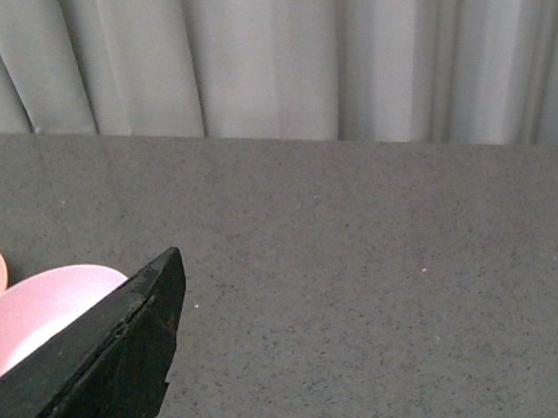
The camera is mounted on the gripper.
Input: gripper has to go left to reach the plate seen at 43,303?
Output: yep
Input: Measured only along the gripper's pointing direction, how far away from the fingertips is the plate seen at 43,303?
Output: around 229 mm
